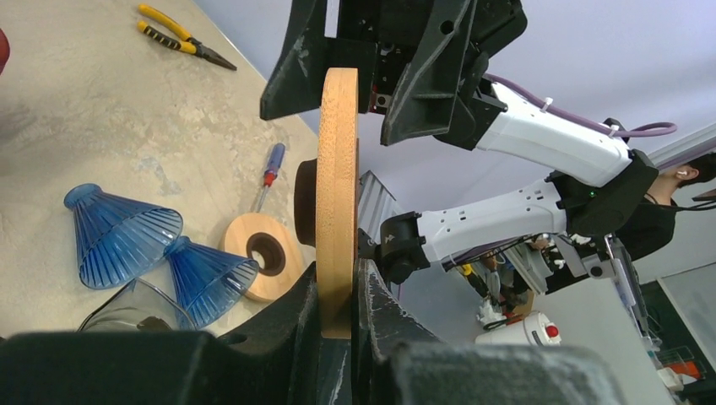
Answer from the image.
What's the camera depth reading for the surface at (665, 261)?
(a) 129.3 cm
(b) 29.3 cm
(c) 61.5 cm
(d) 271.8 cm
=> d
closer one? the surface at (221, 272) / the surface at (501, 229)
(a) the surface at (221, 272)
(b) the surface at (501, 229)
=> a
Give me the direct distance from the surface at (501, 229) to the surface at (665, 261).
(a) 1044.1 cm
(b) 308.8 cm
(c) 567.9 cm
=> b
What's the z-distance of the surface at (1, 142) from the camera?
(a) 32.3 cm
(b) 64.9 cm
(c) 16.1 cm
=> a
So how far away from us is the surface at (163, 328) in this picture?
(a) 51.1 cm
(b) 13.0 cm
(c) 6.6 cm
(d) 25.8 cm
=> d
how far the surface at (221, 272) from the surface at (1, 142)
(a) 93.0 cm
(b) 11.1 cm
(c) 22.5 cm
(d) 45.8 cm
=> c
